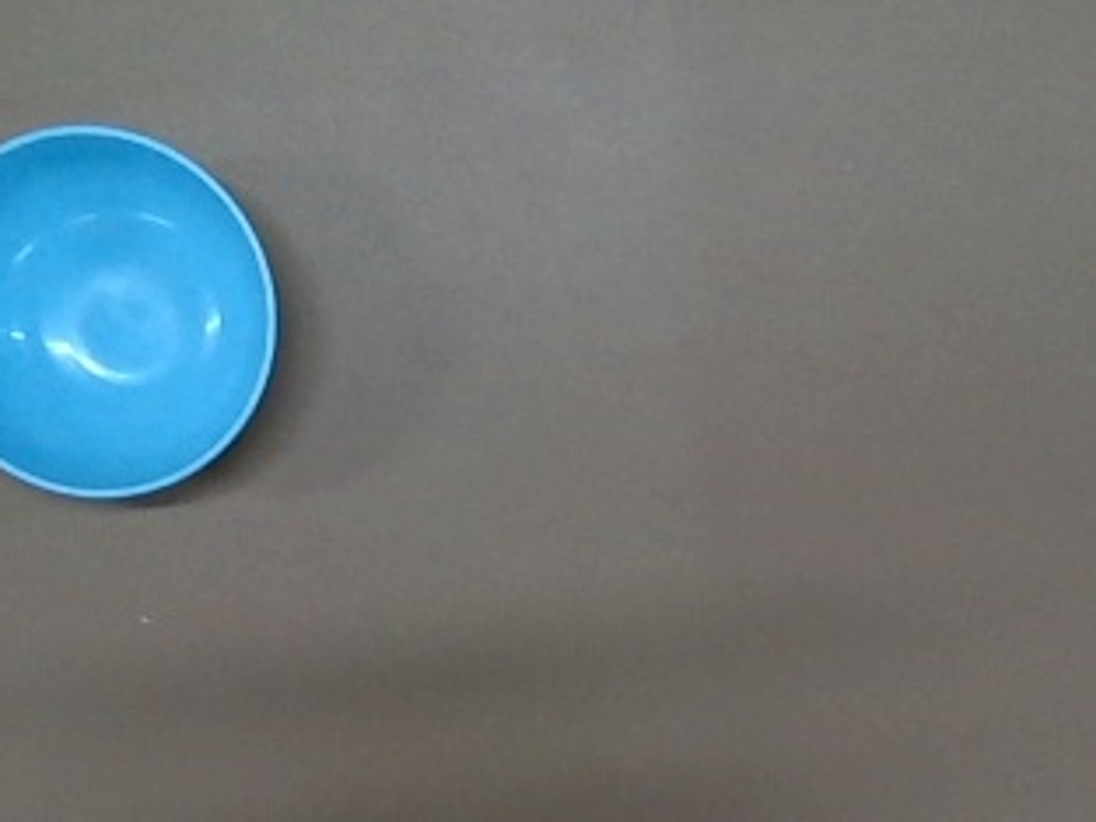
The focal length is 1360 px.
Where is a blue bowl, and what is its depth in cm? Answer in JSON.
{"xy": [96, 302], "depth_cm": 53.5}
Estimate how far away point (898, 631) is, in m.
0.58
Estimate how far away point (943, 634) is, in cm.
58.5
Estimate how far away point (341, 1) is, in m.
0.53
